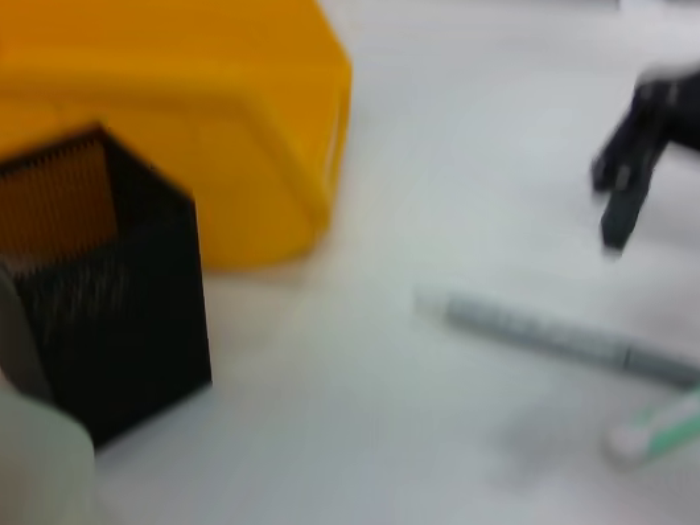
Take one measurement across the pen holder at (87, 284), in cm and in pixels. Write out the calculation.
Real size ≈ 12.2 cm
Opposite edges: (44, 144), (147, 419)
Size in the image = √((147 − 44)² + (419 − 144)²) = 294 px
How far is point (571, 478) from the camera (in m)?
0.328
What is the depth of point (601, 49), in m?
0.608
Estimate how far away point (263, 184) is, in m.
0.375
